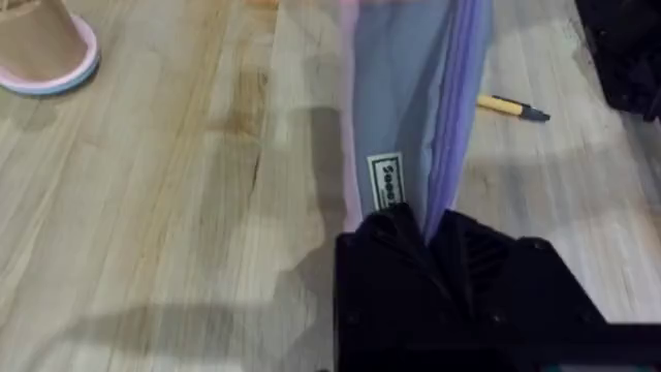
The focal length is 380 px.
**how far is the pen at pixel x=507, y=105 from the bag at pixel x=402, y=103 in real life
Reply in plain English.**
The segment joining the bag at pixel x=402, y=103 and the pen at pixel x=507, y=105 has a length of 245 millimeters.

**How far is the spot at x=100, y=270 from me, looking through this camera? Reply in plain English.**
From the look of it, the spot at x=100, y=270 is 257 millimeters from the camera.

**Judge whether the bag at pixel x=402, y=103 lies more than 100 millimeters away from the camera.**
Yes.

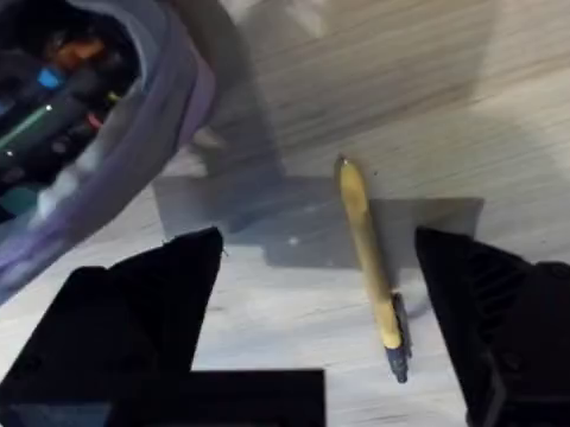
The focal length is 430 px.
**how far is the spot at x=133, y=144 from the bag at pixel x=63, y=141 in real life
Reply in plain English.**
The segment joining the bag at pixel x=63, y=141 and the spot at x=133, y=144 has a length of 41 millimeters.

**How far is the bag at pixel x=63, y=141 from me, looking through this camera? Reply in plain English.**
From the look of it, the bag at pixel x=63, y=141 is 164 millimeters from the camera.

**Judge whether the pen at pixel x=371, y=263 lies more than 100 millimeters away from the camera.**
Yes.

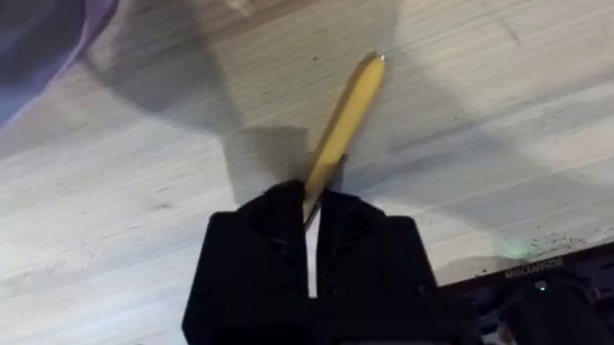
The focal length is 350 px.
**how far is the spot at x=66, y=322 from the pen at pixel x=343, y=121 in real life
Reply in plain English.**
The segment joining the pen at pixel x=343, y=121 and the spot at x=66, y=322 has a length of 275 millimeters.

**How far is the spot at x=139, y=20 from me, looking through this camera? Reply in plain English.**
From the look of it, the spot at x=139, y=20 is 142 millimeters from the camera.

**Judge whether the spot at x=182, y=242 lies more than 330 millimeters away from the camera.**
No.

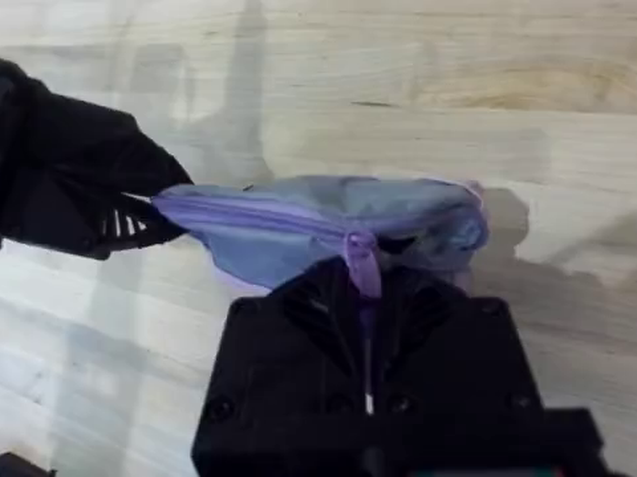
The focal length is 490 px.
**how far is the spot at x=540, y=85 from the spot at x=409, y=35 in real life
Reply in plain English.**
The segment joining the spot at x=409, y=35 and the spot at x=540, y=85 has a length of 101 millimeters.

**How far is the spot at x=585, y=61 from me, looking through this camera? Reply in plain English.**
From the look of it, the spot at x=585, y=61 is 281 millimeters from the camera.

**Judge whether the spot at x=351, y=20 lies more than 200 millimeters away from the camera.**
Yes.

